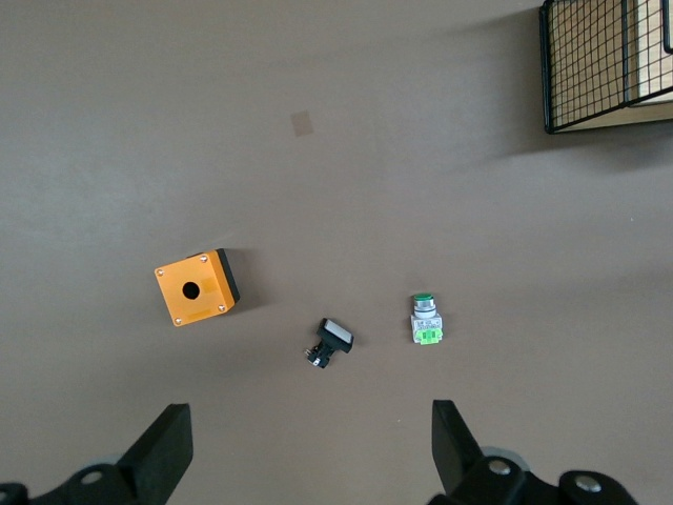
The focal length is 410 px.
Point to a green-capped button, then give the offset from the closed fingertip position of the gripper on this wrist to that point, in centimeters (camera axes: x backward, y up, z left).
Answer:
[424,319], offset (-37.1, -1.9, -12.1)

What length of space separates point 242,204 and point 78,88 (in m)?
0.258

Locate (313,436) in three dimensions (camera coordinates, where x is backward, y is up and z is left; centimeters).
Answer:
(-59.1, -26.0, 3.8)

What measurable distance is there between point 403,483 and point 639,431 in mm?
349

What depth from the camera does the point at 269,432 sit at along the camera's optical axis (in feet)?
1.939

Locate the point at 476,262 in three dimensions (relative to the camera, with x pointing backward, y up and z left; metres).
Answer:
(-0.551, -0.007, -0.186)

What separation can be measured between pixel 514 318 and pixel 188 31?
0.574 metres

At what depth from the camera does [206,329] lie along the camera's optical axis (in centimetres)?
56.9

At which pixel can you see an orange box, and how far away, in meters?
(195, 286), 0.503 meters

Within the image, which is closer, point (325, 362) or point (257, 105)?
point (257, 105)

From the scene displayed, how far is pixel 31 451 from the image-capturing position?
599 millimetres

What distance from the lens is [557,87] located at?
19.83 inches

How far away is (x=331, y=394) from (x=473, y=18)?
1.748 feet

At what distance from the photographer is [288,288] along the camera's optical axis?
55.9 centimetres

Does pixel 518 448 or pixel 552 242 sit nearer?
pixel 552 242

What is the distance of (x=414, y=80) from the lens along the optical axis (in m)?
0.519

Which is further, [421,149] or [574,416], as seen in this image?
[574,416]

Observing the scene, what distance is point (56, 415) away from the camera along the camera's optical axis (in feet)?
1.937

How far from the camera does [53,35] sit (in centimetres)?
51.7
